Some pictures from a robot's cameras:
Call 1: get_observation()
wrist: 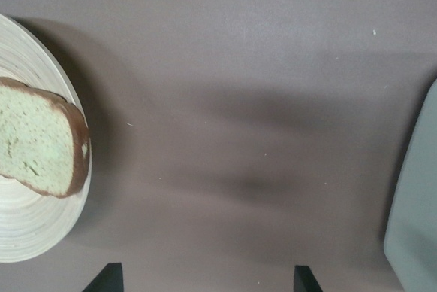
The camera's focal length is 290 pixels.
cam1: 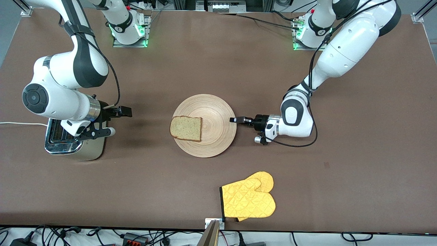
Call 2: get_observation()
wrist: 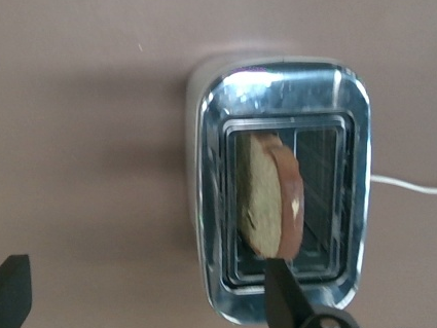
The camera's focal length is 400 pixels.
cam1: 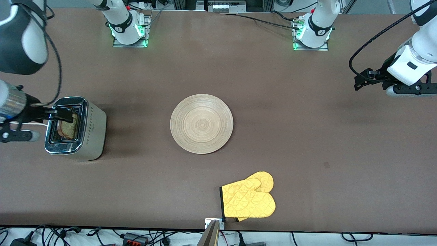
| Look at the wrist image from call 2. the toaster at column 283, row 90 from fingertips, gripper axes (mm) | right 101, then up 66, then forward 179 |
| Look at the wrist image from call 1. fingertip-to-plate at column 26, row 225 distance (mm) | 368 |
